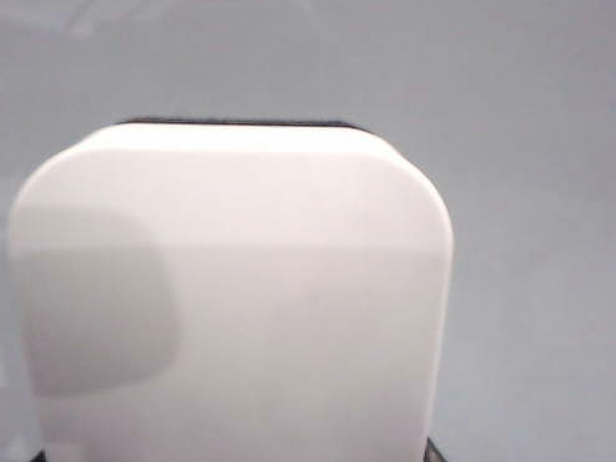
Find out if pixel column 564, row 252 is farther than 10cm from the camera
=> yes
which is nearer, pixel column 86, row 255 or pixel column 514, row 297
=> pixel column 86, row 255
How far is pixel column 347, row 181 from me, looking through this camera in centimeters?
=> 6.9cm
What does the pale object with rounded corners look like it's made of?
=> Smooth, glossy plastic
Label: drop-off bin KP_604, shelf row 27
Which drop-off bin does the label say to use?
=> The label says to use drop-off bin KP_604.
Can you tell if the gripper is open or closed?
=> No, it can't be told from this view
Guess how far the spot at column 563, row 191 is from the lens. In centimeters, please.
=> 17.7cm
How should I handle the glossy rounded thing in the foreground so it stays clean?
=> Gently, with clean, dry hands
